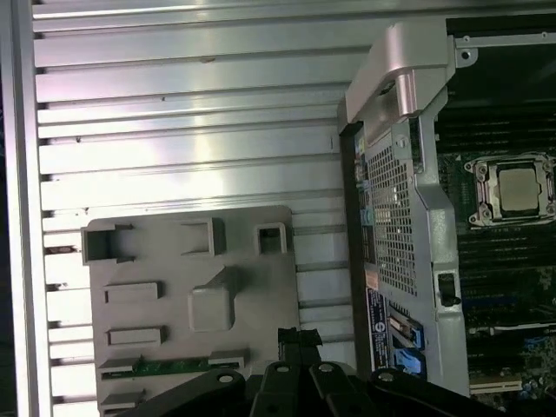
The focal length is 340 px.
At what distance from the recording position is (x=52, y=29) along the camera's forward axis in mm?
377

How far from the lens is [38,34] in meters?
0.377

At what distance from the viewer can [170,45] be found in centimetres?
37.9

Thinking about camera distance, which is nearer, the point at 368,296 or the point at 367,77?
the point at 367,77

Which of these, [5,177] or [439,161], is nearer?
[439,161]

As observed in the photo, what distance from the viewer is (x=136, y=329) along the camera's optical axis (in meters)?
0.351

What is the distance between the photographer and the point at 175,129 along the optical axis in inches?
14.81

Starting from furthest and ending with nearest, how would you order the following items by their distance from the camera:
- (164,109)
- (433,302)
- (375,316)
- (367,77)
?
(164,109)
(375,316)
(367,77)
(433,302)

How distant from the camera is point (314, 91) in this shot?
14.96 inches

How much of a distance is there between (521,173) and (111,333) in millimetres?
457

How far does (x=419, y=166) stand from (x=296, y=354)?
0.151m

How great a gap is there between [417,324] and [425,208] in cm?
8.2

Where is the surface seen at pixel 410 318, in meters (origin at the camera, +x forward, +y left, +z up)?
(0.246, -0.096, -0.076)

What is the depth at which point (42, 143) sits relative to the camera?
0.375m

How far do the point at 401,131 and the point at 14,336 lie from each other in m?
0.433

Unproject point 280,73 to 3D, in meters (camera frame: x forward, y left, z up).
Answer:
(0.380, -0.003, 0.154)

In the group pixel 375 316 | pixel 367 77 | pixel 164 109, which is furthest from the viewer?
pixel 164 109

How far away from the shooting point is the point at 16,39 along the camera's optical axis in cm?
37.8

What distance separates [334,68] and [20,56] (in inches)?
13.71

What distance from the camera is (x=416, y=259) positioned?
0.749 ft

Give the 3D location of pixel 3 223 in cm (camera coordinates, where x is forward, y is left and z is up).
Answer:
(38.3, 31.0, -1.2)

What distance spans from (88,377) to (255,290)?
7.99 inches

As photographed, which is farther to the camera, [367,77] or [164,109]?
[164,109]
